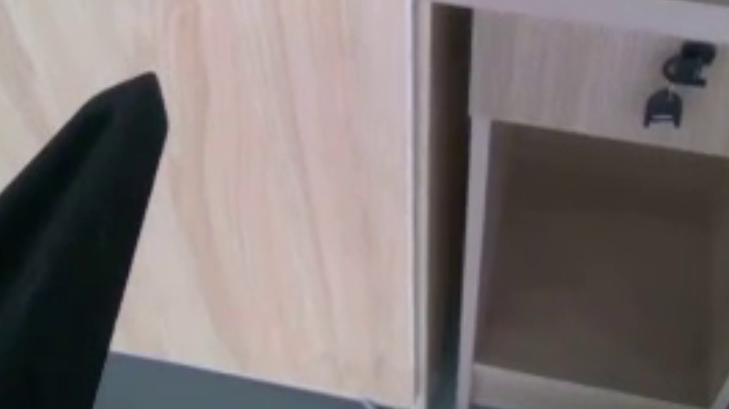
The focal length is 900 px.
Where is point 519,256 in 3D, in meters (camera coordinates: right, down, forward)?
(0.177, 0.060, 1.030)

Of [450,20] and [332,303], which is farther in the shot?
[332,303]

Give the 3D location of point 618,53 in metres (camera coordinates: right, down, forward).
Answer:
(0.157, -0.093, 0.547)

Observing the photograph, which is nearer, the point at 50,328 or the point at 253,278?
the point at 50,328

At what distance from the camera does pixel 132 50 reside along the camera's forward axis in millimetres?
632

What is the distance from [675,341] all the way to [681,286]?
6.7cm

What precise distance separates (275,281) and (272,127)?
0.211 metres

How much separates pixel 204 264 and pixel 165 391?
29.8 centimetres

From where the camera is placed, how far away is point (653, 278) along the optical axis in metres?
1.009

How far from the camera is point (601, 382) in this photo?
0.951 m

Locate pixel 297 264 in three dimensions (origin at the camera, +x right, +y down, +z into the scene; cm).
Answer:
(-5.8, 5.3, 80.5)

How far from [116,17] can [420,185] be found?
0.248 metres

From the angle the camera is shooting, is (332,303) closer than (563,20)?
No

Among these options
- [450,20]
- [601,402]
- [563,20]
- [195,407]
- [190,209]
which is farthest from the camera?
[195,407]

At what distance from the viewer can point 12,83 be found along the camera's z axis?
691mm

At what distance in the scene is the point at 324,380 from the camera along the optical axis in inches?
38.17

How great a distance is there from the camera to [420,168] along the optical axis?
670 millimetres

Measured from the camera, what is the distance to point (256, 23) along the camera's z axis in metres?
0.588

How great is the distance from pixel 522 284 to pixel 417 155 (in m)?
0.401

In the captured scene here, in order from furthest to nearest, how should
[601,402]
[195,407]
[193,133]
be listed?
1. [195,407]
2. [601,402]
3. [193,133]

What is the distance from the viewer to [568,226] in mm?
1048

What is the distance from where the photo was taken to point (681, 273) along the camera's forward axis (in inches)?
39.73

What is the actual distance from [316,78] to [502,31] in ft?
0.440
